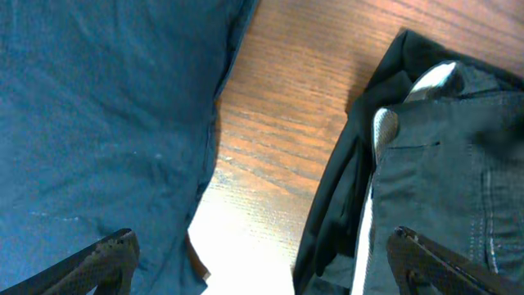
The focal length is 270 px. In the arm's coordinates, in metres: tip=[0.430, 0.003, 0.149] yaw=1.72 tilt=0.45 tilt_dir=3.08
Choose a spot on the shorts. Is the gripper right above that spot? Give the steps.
Shorts: pixel (443, 164)
Spot straight below the gripper: (246, 181)
Offset right in the picture ≈ 0.188 m
Offset up in the picture ≈ 0.017 m
Picture right, in the arm's axes = (cos(yaw), sin(yaw)) = (cos(1.72), sin(1.72)) = (-0.149, 0.989)
Picture up, in the arm's axes = (-sin(yaw), cos(yaw)) = (-0.989, -0.149)
Move = offset right · picture right + offset up · picture up = 0.188 · (-0.149, 0.989) + 0.017 · (-0.989, -0.149) = (-0.045, 0.183) m
New position = tip + move = (0.430, 0.003) + (-0.045, 0.183) = (0.385, 0.186) m
Distance to move = √((-0.045)² + 0.183²) = 0.188 m
Lined up (within 0.02 m)? 0.188 ≥ 0.02, so no
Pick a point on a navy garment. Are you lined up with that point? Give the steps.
Navy garment: pixel (99, 123)
Spot straight below the gripper: (246, 181)
Offset right in the picture ≈ -0.097 m
Offset up in the picture ≈ 0.047 m
Picture right, in the arm's axes = (cos(yaw), sin(yaw)) = (cos(1.72), sin(1.72)) = (-0.149, 0.989)
Picture up, in the arm's axes = (-sin(yaw), cos(yaw)) = (-0.989, -0.149)
Move = offset right · picture right + offset up · picture up = -0.097 · (-0.149, 0.989) + 0.047 · (-0.989, -0.149) = (-0.032, -0.103) m
New position = tip + move = (0.430, 0.003) + (-0.032, -0.103) = (0.398, -0.100) m
Distance to move = √((-0.032)² + (-0.103)²) = 0.108 m
Lined up (within 0.02 m)? 0.108 ≥ 0.02, so no
